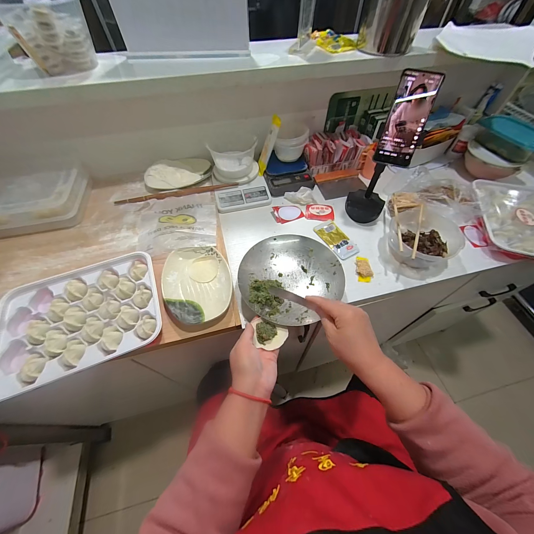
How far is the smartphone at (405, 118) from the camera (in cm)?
45.7
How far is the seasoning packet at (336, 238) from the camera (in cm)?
60.9
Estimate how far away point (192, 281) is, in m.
0.484
